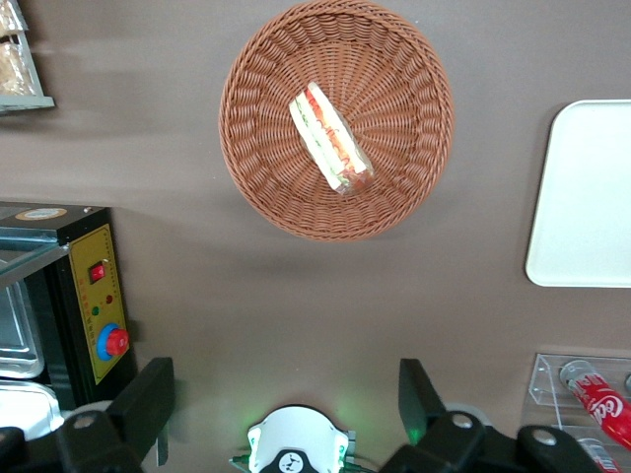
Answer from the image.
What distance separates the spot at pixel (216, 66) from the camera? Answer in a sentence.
Looking through the camera, the spot at pixel (216, 66) is about 51.8 centimetres away.
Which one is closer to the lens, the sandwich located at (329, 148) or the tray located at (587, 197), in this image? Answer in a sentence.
Checking the sandwich located at (329, 148) against the tray located at (587, 197), the one with less depth is the sandwich.
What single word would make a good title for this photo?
Lunchtime
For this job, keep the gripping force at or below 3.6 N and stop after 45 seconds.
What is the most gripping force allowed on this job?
3.6 N
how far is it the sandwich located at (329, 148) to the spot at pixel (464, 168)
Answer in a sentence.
The spot at pixel (464, 168) lies at a distance from the sandwich located at (329, 148) of about 21.8 centimetres.
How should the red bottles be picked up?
Gently, without squeezing hard
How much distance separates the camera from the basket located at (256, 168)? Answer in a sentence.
The basket located at (256, 168) is at a depth of 53.5 centimetres.
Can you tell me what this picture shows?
A robot gripper looks down at a grey surface with a wrapped sandwich in a round wicker basket, a white tray and a black and yellow appliance.
